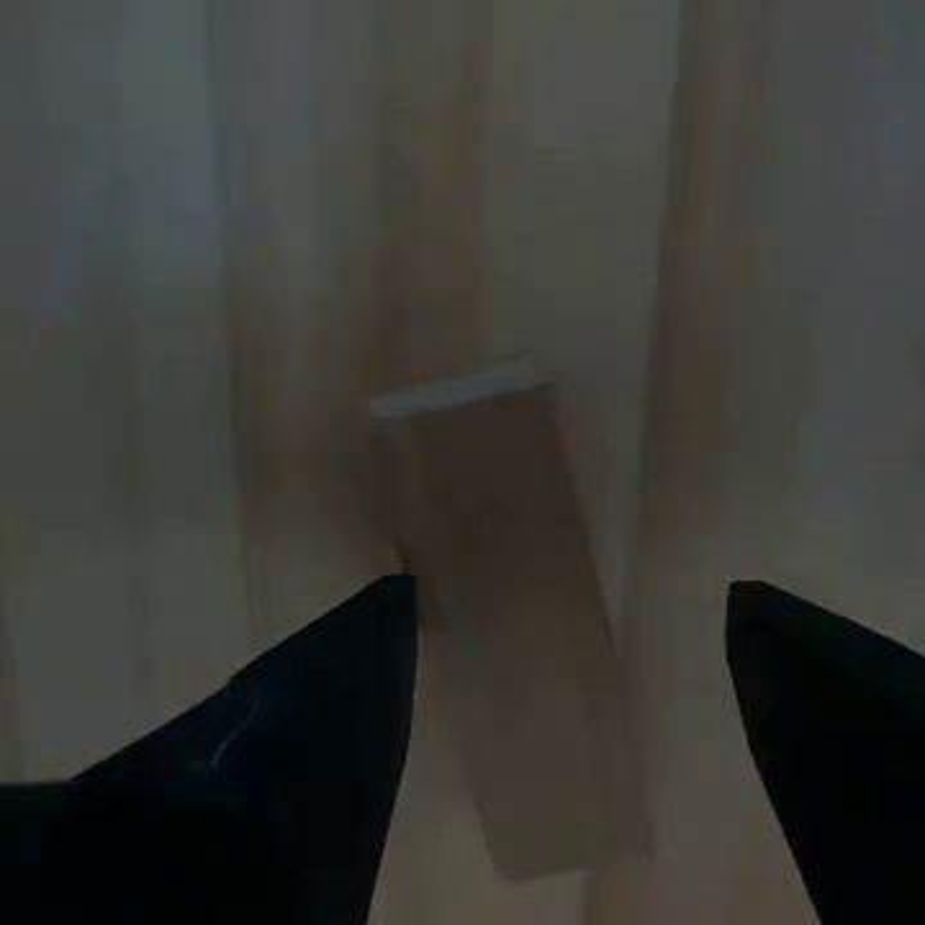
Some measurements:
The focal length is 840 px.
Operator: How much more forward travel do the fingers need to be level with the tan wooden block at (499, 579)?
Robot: 0.9 centimeters
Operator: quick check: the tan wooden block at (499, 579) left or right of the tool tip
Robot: Left
